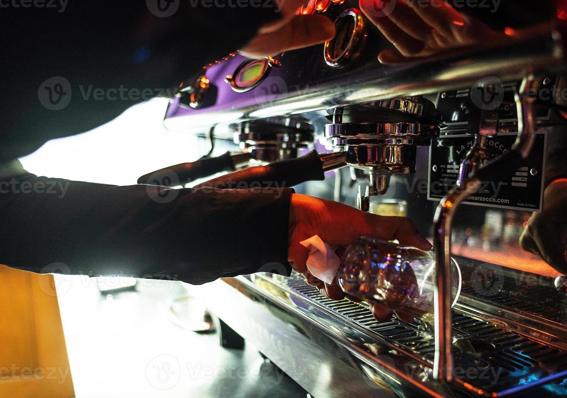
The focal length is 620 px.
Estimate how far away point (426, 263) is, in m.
0.55
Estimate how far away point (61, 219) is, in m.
0.60
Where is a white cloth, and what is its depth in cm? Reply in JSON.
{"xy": [321, 258], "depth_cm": 57.5}
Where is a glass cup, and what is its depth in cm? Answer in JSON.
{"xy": [393, 275], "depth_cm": 52.6}
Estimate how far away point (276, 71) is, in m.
0.74
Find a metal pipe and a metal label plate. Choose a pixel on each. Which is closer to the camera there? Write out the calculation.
Metal pipe: at (447, 224), depth ~ 46.7 cm
Metal label plate: at (491, 191), depth ~ 68.7 cm
Depths: 46.7 < 68.7
Closer to the camera: metal pipe
